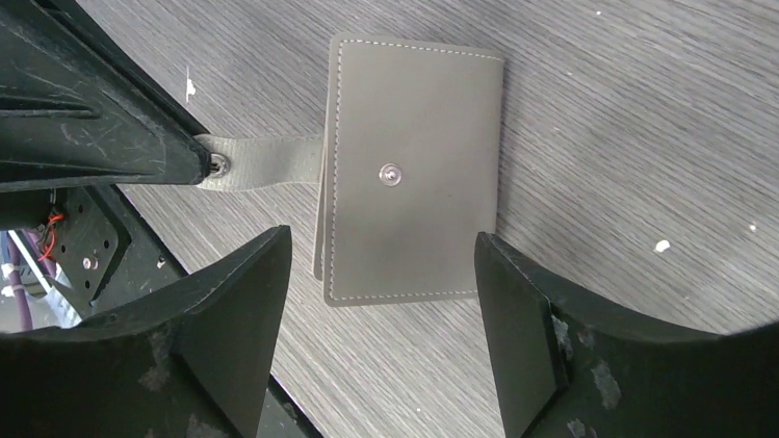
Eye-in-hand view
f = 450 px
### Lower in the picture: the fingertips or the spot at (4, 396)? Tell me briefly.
In the picture, the spot at (4, 396) appears lower than the fingertips.

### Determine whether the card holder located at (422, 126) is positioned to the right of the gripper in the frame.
Yes

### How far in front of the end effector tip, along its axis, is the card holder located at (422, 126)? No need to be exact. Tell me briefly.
2 inches more.

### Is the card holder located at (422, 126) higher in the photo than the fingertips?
Yes.

